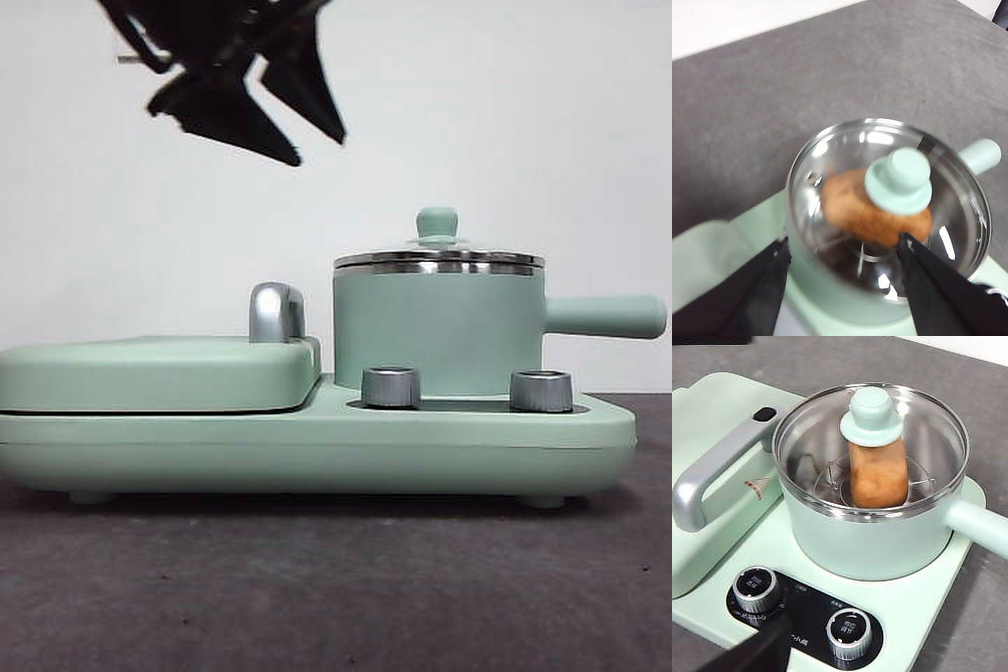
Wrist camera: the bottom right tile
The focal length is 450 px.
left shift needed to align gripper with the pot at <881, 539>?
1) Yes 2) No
1) Yes
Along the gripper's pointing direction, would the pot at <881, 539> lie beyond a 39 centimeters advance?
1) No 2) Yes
1) No
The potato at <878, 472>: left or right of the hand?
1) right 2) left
2) left
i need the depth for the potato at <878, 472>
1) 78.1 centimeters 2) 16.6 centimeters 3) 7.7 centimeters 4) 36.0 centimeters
4) 36.0 centimeters
